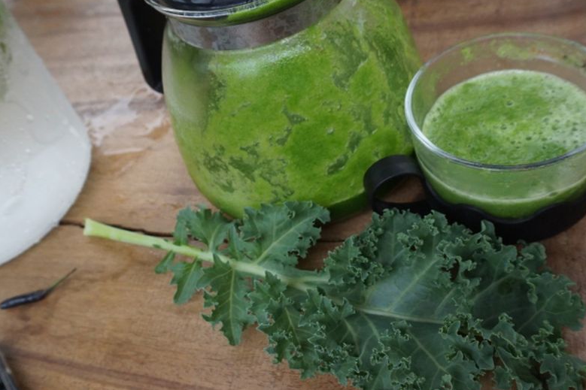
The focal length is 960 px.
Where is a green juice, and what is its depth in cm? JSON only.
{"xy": [296, 107], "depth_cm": 39.4}
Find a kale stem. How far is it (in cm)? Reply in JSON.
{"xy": [194, 254], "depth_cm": 43.0}
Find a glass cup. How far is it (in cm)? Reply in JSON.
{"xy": [513, 178], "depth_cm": 38.0}
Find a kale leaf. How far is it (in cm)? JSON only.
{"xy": [381, 303], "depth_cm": 38.5}
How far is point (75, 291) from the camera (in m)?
0.463
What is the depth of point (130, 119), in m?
0.546
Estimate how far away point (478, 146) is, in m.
0.406
